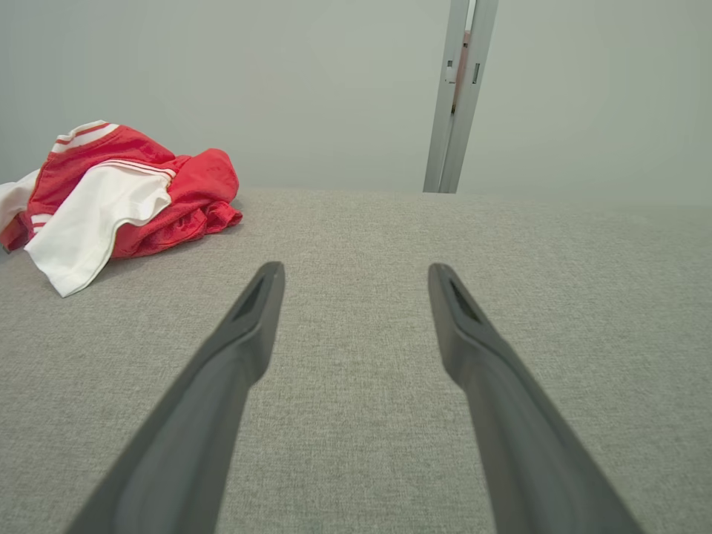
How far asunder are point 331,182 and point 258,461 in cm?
65.9

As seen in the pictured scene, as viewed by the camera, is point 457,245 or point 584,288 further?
point 457,245

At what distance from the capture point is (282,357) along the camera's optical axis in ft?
0.772

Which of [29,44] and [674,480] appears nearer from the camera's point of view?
[674,480]

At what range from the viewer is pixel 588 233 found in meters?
0.388

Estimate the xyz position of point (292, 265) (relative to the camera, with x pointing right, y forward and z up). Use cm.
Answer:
(-5.5, 31.2, 0.1)

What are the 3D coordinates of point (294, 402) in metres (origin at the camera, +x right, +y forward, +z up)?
(-0.036, 0.212, -0.079)

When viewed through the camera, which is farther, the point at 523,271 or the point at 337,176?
the point at 337,176

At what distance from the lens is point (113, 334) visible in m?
0.245

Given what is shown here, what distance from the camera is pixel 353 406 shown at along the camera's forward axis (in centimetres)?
21.2

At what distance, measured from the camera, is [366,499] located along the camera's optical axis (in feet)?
0.582

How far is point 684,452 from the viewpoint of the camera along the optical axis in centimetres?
20.0

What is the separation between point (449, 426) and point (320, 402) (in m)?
0.074

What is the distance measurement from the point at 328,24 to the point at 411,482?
69.1 centimetres

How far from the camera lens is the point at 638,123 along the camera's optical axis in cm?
72.0

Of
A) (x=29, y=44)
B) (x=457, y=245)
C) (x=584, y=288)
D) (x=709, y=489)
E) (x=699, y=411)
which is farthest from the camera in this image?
(x=29, y=44)

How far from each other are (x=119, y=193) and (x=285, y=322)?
192mm

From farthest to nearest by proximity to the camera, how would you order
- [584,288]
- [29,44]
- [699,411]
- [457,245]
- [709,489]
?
1. [29,44]
2. [457,245]
3. [584,288]
4. [699,411]
5. [709,489]

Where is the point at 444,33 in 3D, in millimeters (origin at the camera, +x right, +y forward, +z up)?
(158, 628, 416)

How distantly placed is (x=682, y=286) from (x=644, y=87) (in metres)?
0.581

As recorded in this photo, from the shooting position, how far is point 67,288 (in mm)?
276

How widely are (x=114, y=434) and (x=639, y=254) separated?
45.5 centimetres

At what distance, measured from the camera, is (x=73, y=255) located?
0.283 m
